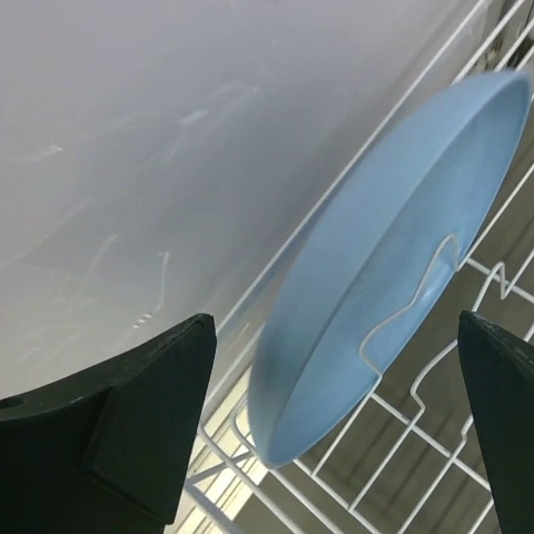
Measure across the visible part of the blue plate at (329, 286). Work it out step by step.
True size ≈ 15.2 cm
Edge pixels: (252, 435), (506, 71)
Size in the image = √((506 - 252)² + (435 - 71)²) = 444 px
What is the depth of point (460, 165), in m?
0.220
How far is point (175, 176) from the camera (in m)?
0.169
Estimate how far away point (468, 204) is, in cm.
25.1
